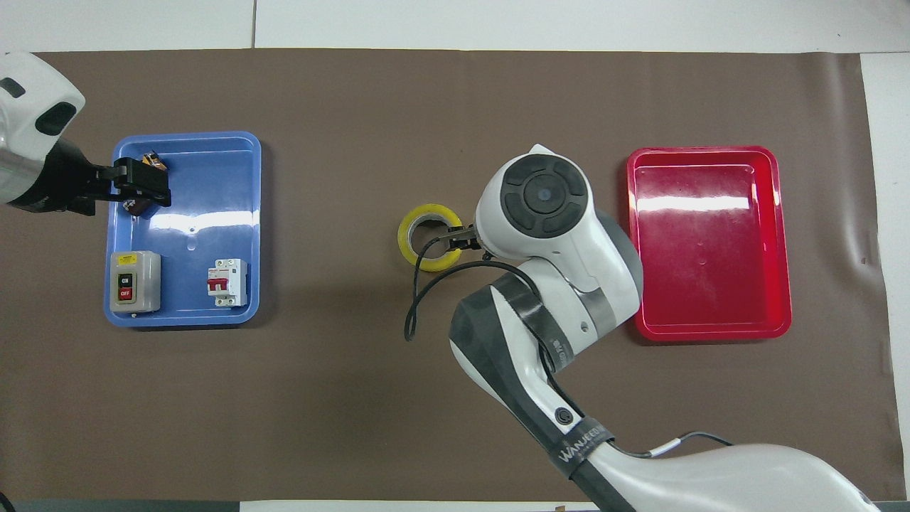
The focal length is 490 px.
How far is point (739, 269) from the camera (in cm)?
84.9
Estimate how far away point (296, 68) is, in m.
0.892
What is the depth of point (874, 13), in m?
0.911
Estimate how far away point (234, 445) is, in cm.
81.2
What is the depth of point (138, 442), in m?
0.814
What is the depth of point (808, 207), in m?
0.861
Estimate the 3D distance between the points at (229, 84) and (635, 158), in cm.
74.0
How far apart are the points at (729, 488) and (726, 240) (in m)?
0.636
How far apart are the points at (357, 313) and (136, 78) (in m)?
0.593
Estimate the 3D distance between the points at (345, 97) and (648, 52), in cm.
56.6
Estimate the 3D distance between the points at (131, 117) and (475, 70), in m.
0.632
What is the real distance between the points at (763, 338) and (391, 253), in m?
0.645
